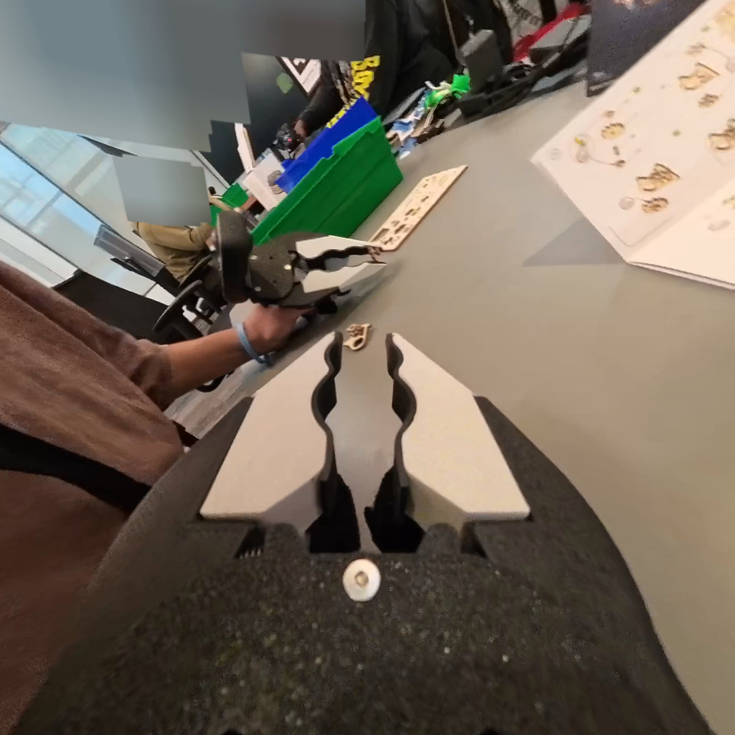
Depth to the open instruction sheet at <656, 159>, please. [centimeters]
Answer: 18.5
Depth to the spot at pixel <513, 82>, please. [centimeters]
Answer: 47.0
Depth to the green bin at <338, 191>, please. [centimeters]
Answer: 52.7
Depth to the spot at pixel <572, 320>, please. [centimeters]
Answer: 19.3
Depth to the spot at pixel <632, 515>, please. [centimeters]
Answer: 12.5
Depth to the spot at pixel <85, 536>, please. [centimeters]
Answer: 21.6
